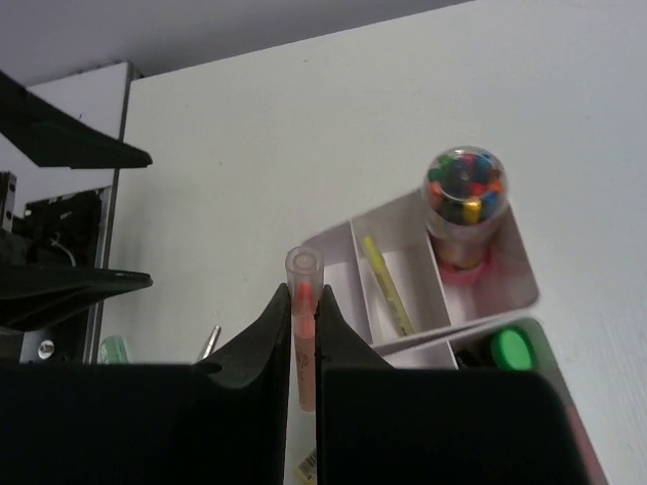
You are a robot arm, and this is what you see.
**Compute the depth of the point at (x=448, y=80) in camera coordinates. (Unit: millimeters) Roughly is fine.**
432

**Would the point at (x=567, y=275) be more than 200 millimetres from the camera in this shot? Return a boolean.**
True

**Please compare the point at (x=437, y=31) and the point at (x=614, y=445) and say which is nearer to the camera.**
point at (x=614, y=445)

**Estimate how far from the lens the point at (x=107, y=372) is. (Unit: millimeters) Roughly is fine.**
33

**Which is the more distant of the point at (x=94, y=360) and the point at (x=550, y=289)?**
point at (x=94, y=360)

**how far away is the point at (x=550, y=289) from the point at (x=107, y=372)
(Unit: millimeters) Roughly is fine.**
374

**Distance from the point at (x=94, y=360) to the point at (x=448, y=80)? (Unit: millimeters) Roughly is fine.**
477

